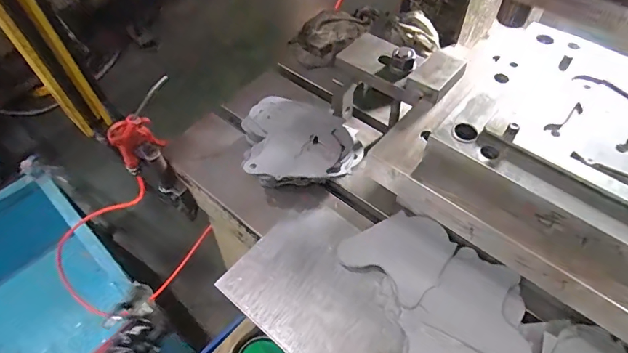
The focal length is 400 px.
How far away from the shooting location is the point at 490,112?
19.02 inches

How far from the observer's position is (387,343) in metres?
0.514

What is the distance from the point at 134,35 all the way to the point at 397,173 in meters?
2.376

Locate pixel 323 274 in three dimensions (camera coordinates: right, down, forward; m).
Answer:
(0.014, 0.139, 0.572)

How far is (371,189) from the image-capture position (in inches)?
25.75

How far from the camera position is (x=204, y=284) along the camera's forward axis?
4.590ft

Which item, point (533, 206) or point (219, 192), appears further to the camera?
point (219, 192)

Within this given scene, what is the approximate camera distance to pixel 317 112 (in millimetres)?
649

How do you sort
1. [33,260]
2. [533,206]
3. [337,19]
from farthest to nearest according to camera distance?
[33,260] > [337,19] > [533,206]

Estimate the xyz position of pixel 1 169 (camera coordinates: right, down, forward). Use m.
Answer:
(-1.354, -0.030, 1.752)

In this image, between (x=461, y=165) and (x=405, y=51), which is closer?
(x=461, y=165)

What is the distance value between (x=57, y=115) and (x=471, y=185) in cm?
207.2

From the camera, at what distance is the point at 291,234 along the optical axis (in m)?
0.616

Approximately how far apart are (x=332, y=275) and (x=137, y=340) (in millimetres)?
263

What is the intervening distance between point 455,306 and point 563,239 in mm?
162

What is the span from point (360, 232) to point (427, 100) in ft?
0.695

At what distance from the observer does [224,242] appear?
101.1 centimetres

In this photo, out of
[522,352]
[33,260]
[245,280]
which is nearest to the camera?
[522,352]

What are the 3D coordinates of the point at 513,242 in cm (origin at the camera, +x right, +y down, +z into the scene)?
(22.1, 7.3, 44.9)

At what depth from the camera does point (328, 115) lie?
25.43 inches

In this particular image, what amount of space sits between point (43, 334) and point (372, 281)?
51.73 inches

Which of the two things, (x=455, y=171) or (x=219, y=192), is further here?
(x=219, y=192)

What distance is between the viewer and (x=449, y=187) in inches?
18.78
